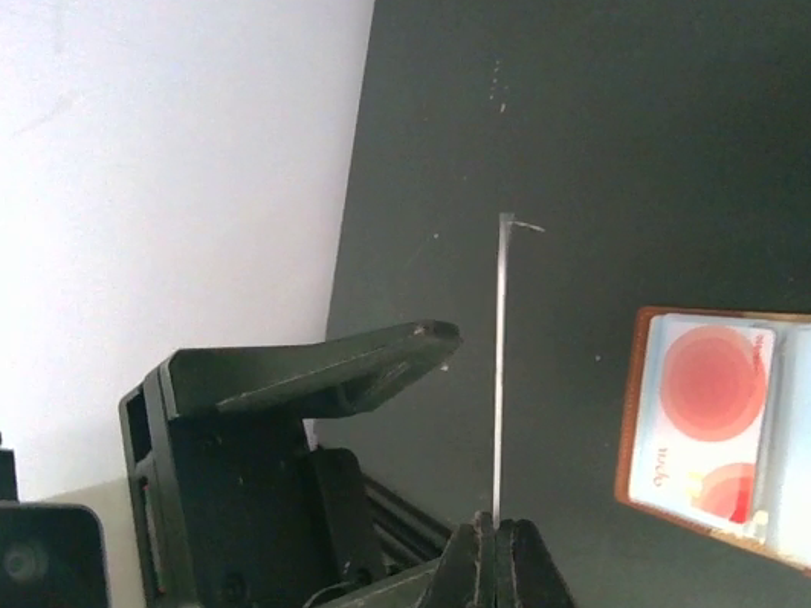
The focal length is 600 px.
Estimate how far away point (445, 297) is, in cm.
47.9
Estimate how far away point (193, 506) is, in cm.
15.6
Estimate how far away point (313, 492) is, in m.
0.190
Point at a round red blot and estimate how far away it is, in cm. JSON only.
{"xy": [714, 381], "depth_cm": 27.0}
